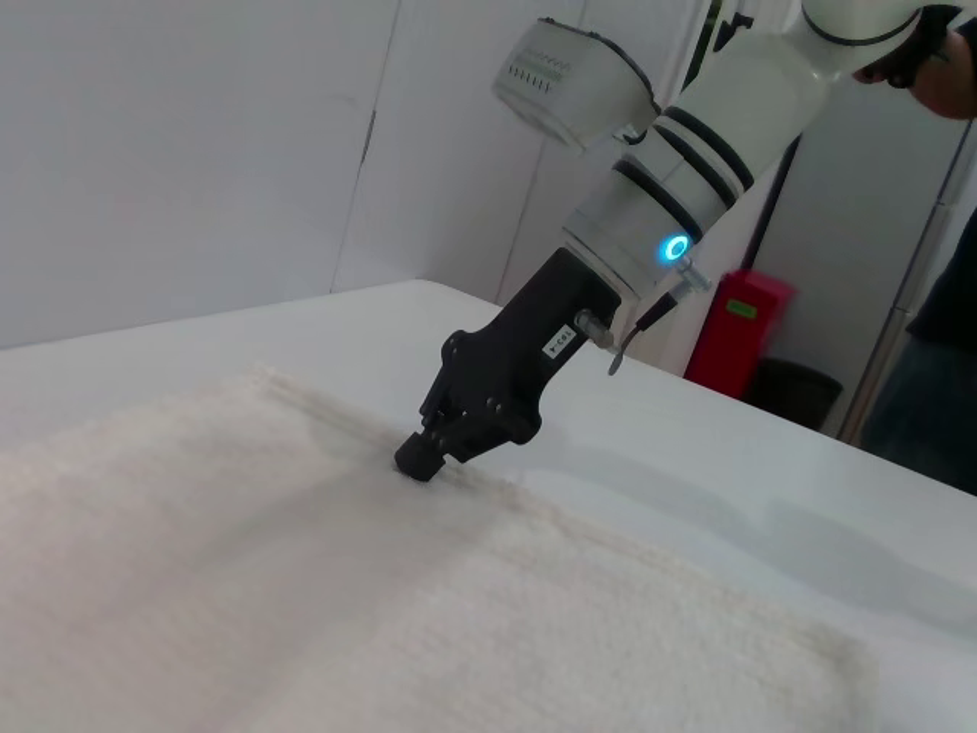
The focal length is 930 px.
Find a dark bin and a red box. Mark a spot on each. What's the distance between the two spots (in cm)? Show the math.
Dark bin: pixel (796, 393), depth ~ 304.2 cm
Red box: pixel (751, 301), depth ~ 299.0 cm
Offset across the image ~ 33.5 cm
Depth offset = 304.2 - 299.0 = 5.2 cm
Total distance = sqrt(offset across the image**2 + depth offset**2) = sqrt(33.5**2 + 5.2**2) = 33.9 cm
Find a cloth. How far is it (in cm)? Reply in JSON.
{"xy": [222, 561], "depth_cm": 38.6}
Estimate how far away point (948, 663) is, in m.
0.483
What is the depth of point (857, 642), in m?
0.473
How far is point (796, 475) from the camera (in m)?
0.702
